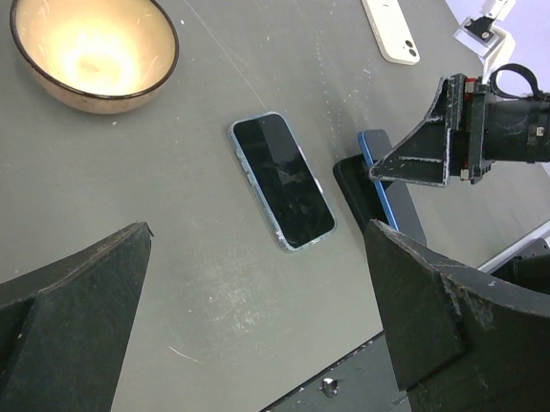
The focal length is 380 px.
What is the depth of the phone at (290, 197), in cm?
40.5
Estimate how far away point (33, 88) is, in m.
0.33
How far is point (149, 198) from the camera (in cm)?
34.0
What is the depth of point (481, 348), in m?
0.07
